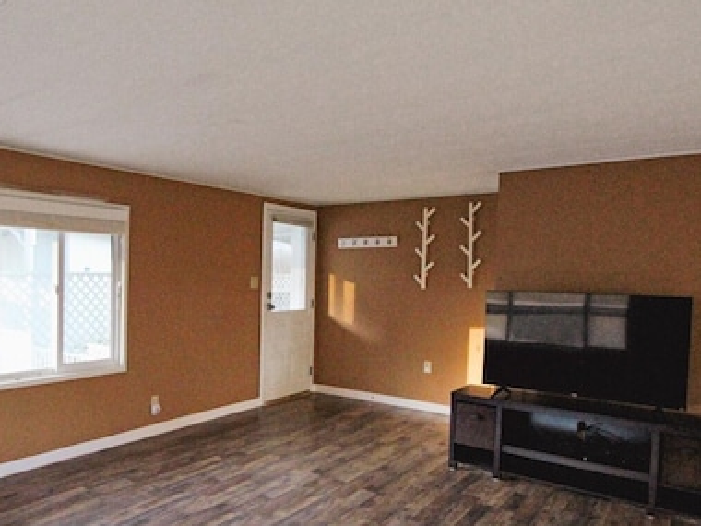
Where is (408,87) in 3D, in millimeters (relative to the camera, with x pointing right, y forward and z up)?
(235, 2464, 775)

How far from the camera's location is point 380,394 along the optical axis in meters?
5.99

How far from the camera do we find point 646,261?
13.0 ft

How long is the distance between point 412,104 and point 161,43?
1.26 metres

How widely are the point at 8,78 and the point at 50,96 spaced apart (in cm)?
25

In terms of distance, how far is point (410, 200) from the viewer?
5904mm

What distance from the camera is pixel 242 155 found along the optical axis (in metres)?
3.76

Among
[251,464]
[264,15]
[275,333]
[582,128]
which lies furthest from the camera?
[275,333]

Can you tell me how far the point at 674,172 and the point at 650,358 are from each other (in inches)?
49.3

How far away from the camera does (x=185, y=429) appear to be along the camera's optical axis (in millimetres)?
4583

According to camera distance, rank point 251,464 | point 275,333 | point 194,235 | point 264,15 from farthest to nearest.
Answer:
point 275,333
point 194,235
point 251,464
point 264,15

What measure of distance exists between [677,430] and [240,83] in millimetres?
3150

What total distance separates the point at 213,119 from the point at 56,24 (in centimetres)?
117

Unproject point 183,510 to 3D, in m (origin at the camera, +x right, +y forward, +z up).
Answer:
(-1.01, 2.97, -1.49)

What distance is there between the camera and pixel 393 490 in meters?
3.54

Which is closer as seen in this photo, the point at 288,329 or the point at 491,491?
the point at 491,491

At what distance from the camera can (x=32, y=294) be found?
11.7 ft

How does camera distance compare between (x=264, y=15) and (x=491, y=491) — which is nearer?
(x=264, y=15)

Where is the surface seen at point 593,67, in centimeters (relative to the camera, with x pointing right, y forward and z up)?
(93, 233, 77)

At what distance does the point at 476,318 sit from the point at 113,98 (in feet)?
13.4

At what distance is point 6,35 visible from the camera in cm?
178

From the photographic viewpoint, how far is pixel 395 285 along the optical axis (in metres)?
5.94

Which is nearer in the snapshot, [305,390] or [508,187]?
[508,187]
